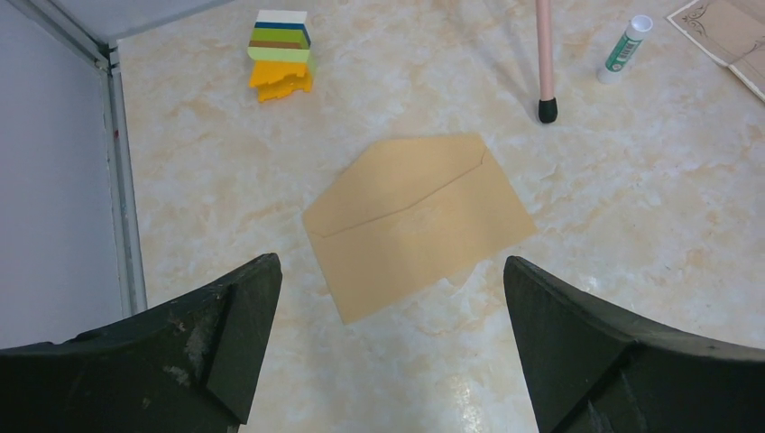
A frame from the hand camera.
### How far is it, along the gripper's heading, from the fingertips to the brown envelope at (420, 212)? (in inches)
7.5 in

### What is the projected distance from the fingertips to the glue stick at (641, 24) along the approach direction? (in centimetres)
30.1 cm

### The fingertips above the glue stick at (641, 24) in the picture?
no

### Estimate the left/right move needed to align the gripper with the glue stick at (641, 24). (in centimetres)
right 24.4 cm

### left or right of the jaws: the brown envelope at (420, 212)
right

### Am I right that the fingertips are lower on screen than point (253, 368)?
no

